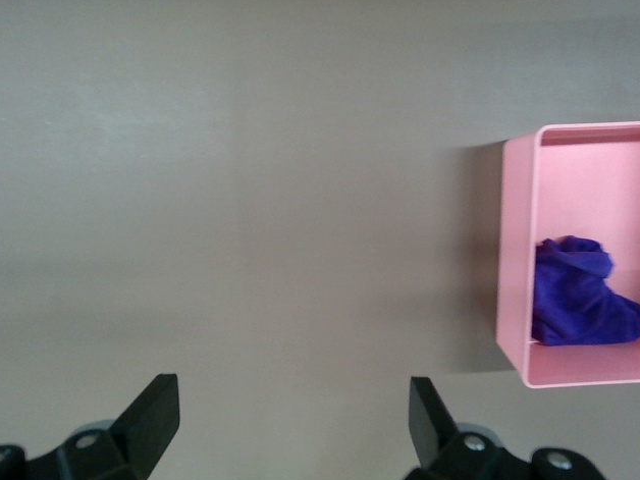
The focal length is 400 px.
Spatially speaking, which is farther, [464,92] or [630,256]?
[630,256]

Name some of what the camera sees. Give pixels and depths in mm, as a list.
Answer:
- bin (516, 302): 509 mm
- cloth (578, 292): 535 mm

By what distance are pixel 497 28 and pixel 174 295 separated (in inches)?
22.34

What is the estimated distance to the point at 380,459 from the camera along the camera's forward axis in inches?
24.58

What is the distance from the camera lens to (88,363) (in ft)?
1.934

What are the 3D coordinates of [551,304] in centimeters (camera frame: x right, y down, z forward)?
(32.7, 9.1, 54.7)

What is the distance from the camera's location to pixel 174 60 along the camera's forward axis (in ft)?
1.671

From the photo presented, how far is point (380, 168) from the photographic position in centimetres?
53.6

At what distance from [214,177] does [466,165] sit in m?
0.344

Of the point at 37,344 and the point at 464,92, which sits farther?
the point at 37,344

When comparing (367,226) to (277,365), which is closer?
(367,226)

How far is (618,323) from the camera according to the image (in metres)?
0.556

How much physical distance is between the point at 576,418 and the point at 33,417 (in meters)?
0.849

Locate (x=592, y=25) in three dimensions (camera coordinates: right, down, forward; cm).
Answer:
(35.3, -27.7, 50.4)

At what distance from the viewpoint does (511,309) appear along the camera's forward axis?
52.6 centimetres

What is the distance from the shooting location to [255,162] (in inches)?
21.01

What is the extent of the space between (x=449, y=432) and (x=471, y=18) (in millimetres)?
540

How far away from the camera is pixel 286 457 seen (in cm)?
62.2
